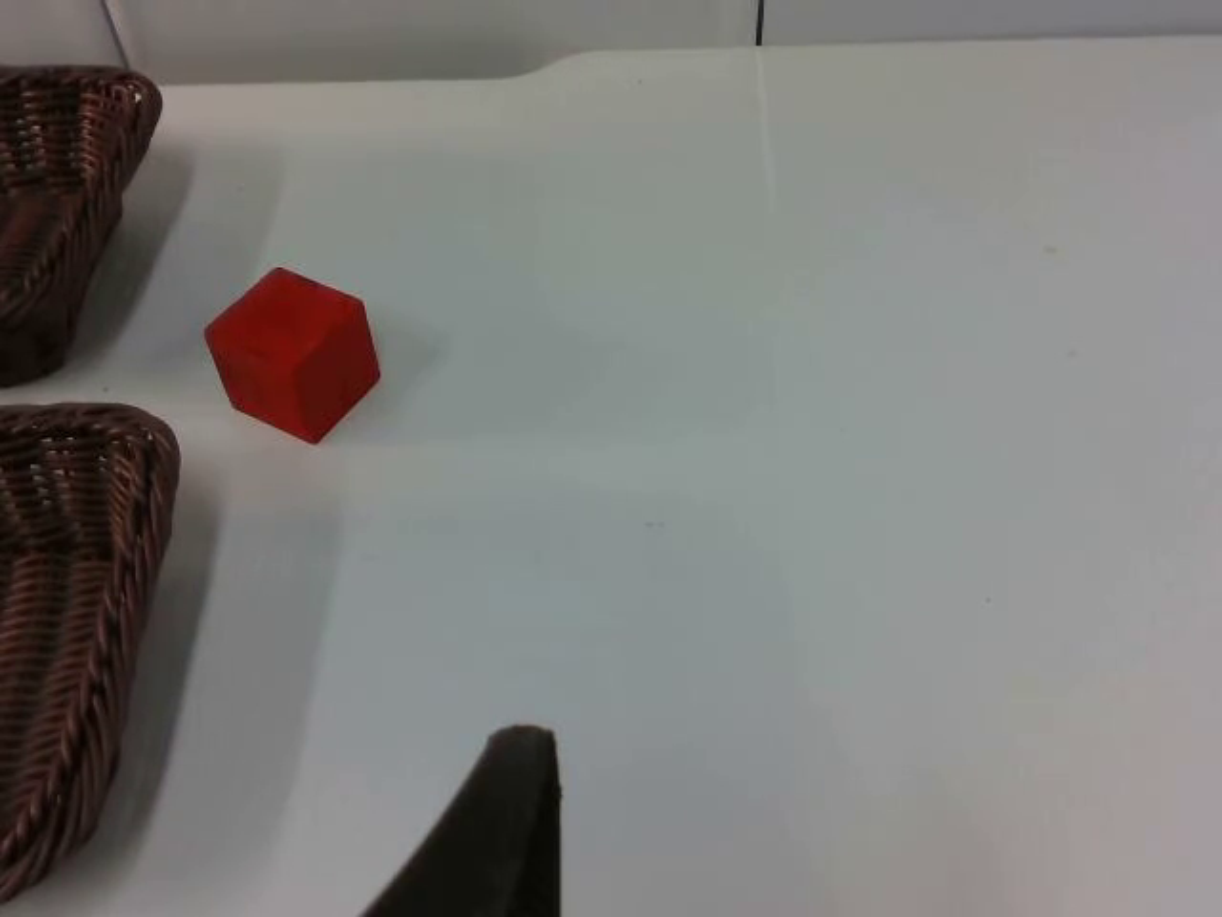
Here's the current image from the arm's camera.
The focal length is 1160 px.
> If the image is given a quarter turn counterclockwise, would the wicker weave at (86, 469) end up above or below the red cube at (294, 358)?
A. above
B. below
B
> To guide a person at the camera from the red cube at (294, 358) to the wicker weave, do I say go left or right?
A. left
B. right
A
